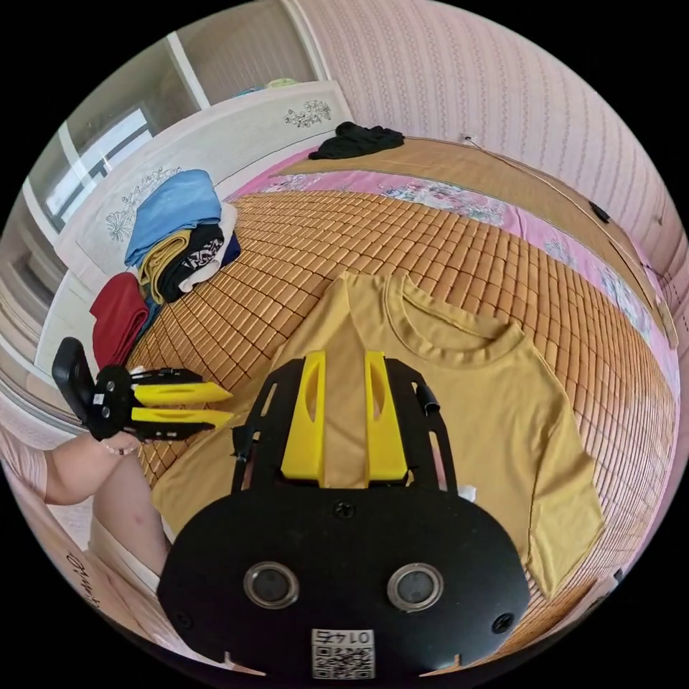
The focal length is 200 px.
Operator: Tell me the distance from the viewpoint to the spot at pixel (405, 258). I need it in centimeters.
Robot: 32.3 centimeters
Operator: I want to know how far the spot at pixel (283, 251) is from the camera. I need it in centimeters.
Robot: 39.9 centimeters
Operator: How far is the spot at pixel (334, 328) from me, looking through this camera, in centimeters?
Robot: 28.7 centimeters
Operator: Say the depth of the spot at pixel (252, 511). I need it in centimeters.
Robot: 4.1 centimeters
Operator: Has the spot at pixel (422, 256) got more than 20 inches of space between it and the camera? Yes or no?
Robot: no
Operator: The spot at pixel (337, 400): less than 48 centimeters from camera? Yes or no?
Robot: yes
